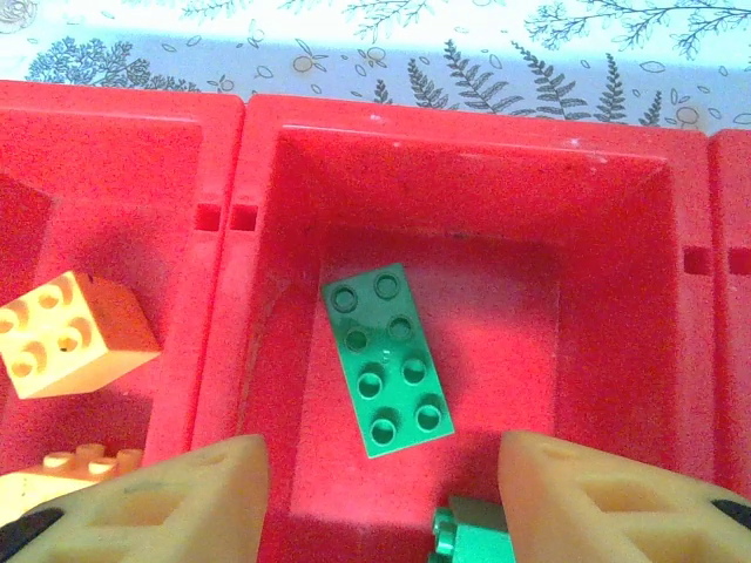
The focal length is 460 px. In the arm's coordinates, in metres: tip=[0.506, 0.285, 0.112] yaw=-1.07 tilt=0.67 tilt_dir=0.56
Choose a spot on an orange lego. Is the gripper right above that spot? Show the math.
Orange lego: pixel (76, 333)
Where the gripper would land: (391, 429)
Offset right in the picture ~ -0.101 m
Offset up in the picture ~ 0.032 m
Picture right, in the arm's axes = (cos(yaw), sin(yaw)) = (cos(-1.07), sin(-1.07)) = (0.480, -0.877)
Picture up, in the arm's axes = (-sin(yaw), cos(yaw)) = (0.877, 0.480)
Move = offset right * picture right + offset up * picture up = -0.101 * (0.480, -0.877) + 0.032 * (0.877, 0.480) = (-0.020, 0.104) m
Target = tip + move = (0.506, 0.285) + (-0.020, 0.104) = (0.486, 0.389) m
Length of the move = sqrt((-0.020)**2 + 0.104**2) = 0.106 m
Lined up (within 0.02 m)? 0.106 >= 0.02, so no
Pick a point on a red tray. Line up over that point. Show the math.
Red tray: pixel (552, 241)
Where the gripper would land: (391, 429)
Offset right in the picture ~ 0.065 m
Offset up in the picture ~ 0.068 m
Picture right, in the arm's axes = (cos(yaw), sin(yaw)) = (cos(-1.07), sin(-1.07)) = (0.480, -0.877)
Picture up, in the arm's axes = (-sin(yaw), cos(yaw)) = (0.877, 0.480)
Move = offset right * picture right + offset up * picture up = 0.065 * (0.480, -0.877) + 0.068 * (0.877, 0.480) = (0.091, -0.024) m
Target = tip + move = (0.506, 0.285) + (0.091, -0.024) = (0.597, 0.261) m
Length of the move = sqrt(0.091**2 + (-0.024)**2) = 0.094 m
Lined up to begin with (within 0.02 m)? 0.094 >= 0.02, so no
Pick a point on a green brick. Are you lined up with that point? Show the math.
Green brick: pixel (384, 354)
Where the gripper would land: (391, 429)
Offset right in the picture ~ -0.003 m
Offset up in the picture ~ 0.024 m
Picture right, in the arm's axes = (cos(yaw), sin(yaw)) = (cos(-1.07), sin(-1.07)) = (0.480, -0.877)
Picture up, in the arm's axes = (-sin(yaw), cos(yaw)) = (0.877, 0.480)
Move = offset right * picture right + offset up * picture up = -0.003 * (0.480, -0.877) + 0.024 * (0.877, 0.480) = (0.020, 0.014) m
Target = tip + move = (0.506, 0.285) + (0.020, 0.014) = (0.526, 0.299) m
Length of the move = sqrt(0.020**2 + 0.014**2) = 0.024 m
Lined up (within 0.02 m)? 0.024 >= 0.02, so no
